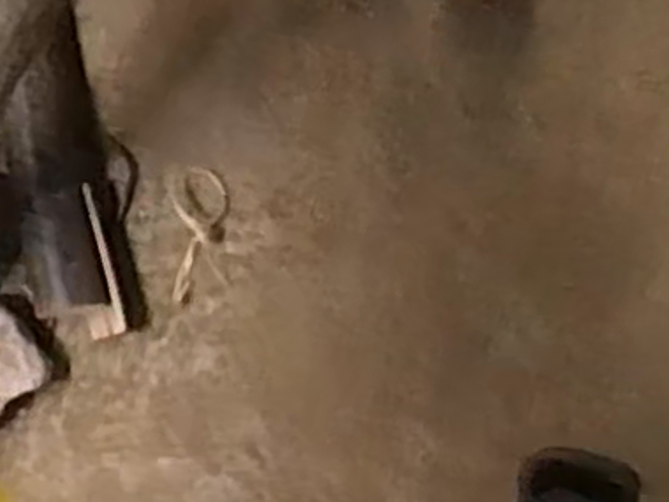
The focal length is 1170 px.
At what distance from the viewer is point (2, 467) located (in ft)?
4.13

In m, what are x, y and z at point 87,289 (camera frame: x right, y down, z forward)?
(-0.255, 0.041, 1.218)

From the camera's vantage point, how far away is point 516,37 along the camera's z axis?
1217mm

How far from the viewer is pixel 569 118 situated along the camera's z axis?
1287 millimetres

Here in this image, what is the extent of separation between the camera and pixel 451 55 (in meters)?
1.22

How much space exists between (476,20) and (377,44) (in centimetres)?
10.4

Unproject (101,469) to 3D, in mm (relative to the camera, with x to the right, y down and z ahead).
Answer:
(-250, 234, 1252)

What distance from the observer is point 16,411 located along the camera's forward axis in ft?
4.11

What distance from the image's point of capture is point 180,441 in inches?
48.91

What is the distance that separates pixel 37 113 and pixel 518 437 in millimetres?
595

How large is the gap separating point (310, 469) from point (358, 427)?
0.221 feet

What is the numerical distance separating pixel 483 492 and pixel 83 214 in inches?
19.92

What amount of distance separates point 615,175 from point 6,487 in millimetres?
733

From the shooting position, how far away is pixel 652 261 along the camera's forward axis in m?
1.20

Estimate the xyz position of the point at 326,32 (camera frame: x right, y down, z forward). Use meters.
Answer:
(-0.008, -0.226, 1.236)

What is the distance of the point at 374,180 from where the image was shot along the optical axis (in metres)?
1.23

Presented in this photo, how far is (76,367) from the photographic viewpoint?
1.25m

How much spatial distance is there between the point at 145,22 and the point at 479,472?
0.59 m
